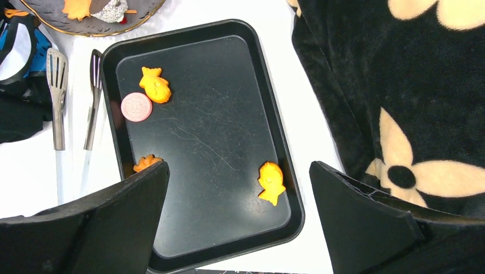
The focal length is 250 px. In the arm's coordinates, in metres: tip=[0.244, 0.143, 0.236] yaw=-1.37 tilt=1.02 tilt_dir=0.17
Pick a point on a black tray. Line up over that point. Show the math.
Black tray: pixel (213, 131)
Spot straight below the gripper: (233, 169)
Error right in the picture ≈ -0.031 m
Error up in the picture ≈ 0.057 m
Picture right, in the arm's axes = (cos(yaw), sin(yaw)) = (cos(-1.37), sin(-1.37)) = (0.199, -0.980)
Picture up, in the arm's axes = (-sin(yaw), cos(yaw)) = (0.980, 0.199)
Move = error right · picture right + error up · picture up = -0.031 · (0.199, -0.980) + 0.057 · (0.980, 0.199) = (0.050, 0.042) m
New position = tip + move = (0.244, 0.143) + (0.050, 0.042) = (0.294, 0.185) m
Length of the move = √(0.050² + 0.042²) = 0.065 m
Lined up before moving (within 0.02 m)? 0.065 ≥ 0.02, so no
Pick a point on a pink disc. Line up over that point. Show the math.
Pink disc: pixel (136, 107)
Spot straight below the gripper: (233, 169)
Error right in the picture ≈ -0.145 m
Error up in the picture ≈ 0.093 m
Picture right, in the arm's axes = (cos(yaw), sin(yaw)) = (cos(-1.37), sin(-1.37)) = (0.199, -0.980)
Picture up, in the arm's axes = (-sin(yaw), cos(yaw)) = (0.980, 0.199)
Move = error right · picture right + error up · picture up = -0.145 · (0.199, -0.980) + 0.093 · (0.980, 0.199) = (0.062, 0.161) m
New position = tip + move = (0.244, 0.143) + (0.062, 0.161) = (0.306, 0.304) m
Length of the move = √(0.062² + 0.161²) = 0.173 m
Lined up before moving (within 0.02 m)? 0.173 ≥ 0.02, so no
